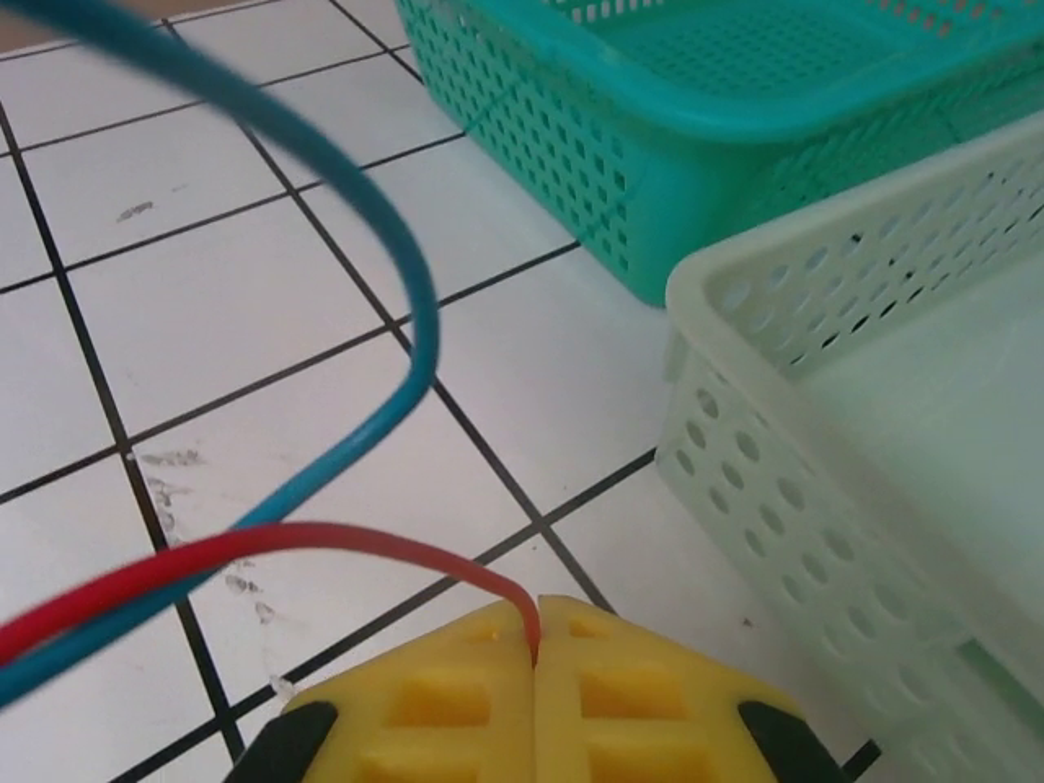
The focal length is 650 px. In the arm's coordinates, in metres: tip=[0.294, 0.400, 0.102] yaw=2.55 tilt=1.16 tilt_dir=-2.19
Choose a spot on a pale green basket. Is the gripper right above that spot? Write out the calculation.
Pale green basket: at (865, 393)
Spot straight below the gripper: (519, 760)
Offset right in the image ≈ 0.125 m
Offset up in the image ≈ 0.115 m
Image right, in the arm's axes = (cos(yaw), sin(yaw)) = (cos(2.55), sin(2.55)) = (-0.830, 0.558)
Image up, in the arm's axes = (-sin(yaw), cos(yaw)) = (-0.558, -0.830)
Move = offset right * image right + offset up * image up = 0.125 * (-0.830, 0.558) + 0.115 * (-0.558, -0.830) = (-0.168, -0.026) m
Target = tip + move = (0.294, 0.400) + (-0.168, -0.026) = (0.126, 0.374) m
Length of the move = sqrt((-0.168)^2 + (-0.026)^2) = 0.170 m
Lined up (within 0.02 m)? 0.170 >= 0.02, so no
